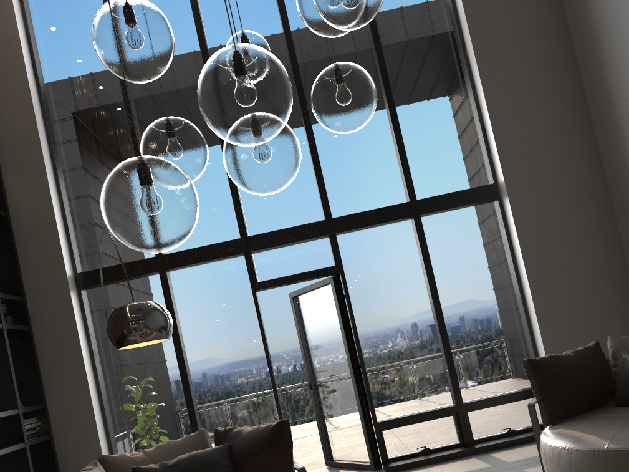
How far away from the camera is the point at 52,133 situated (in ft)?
18.8

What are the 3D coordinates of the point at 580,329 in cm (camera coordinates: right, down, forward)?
(252, 88, 510)

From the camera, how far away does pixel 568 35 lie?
5691 mm

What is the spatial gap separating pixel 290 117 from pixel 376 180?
109cm

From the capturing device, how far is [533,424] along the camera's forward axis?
387 cm

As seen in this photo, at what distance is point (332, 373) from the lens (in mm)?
5593

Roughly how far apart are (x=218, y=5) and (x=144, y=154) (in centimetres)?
461

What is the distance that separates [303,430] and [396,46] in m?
5.98

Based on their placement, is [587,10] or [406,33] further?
[406,33]

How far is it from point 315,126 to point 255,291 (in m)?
1.79

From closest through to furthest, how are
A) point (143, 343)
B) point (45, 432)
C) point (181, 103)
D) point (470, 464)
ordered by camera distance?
point (143, 343)
point (470, 464)
point (45, 432)
point (181, 103)

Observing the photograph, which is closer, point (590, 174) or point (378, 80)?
point (590, 174)

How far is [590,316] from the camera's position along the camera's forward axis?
202 inches

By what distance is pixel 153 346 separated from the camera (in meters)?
5.33

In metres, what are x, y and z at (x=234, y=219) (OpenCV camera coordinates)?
(-0.81, -0.16, 5.60)

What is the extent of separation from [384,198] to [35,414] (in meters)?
3.95

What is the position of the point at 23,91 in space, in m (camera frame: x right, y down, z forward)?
(-2.82, -1.37, 5.58)

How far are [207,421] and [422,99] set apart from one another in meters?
3.90

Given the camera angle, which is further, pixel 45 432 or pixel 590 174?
pixel 590 174

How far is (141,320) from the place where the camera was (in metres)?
2.58

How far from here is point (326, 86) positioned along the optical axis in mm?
1957

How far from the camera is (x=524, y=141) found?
18.0ft

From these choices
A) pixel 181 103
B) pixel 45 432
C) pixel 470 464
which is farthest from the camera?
pixel 181 103
